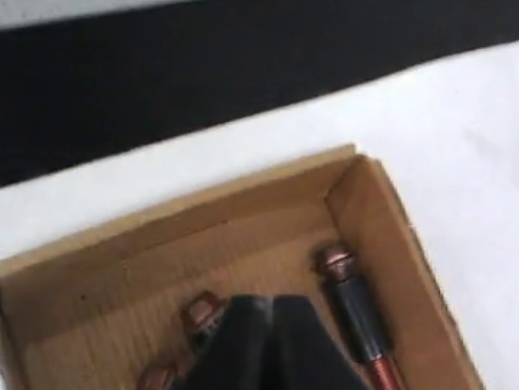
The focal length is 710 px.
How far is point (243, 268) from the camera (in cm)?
31.3
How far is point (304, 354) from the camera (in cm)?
9.4
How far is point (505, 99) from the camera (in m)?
0.393
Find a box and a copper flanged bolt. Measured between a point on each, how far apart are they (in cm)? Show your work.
Box: at (83, 307), depth ≈ 28.6 cm
Copper flanged bolt: at (204, 311), depth ≈ 29.4 cm
Difference in the image plane ≈ 4.8 cm
Depth difference = 29.4 - 28.6 = 0.8 cm
Distance = √(difference in the image plane² + depth difference²) = √(4.8² + 0.8²) = 4.9 cm
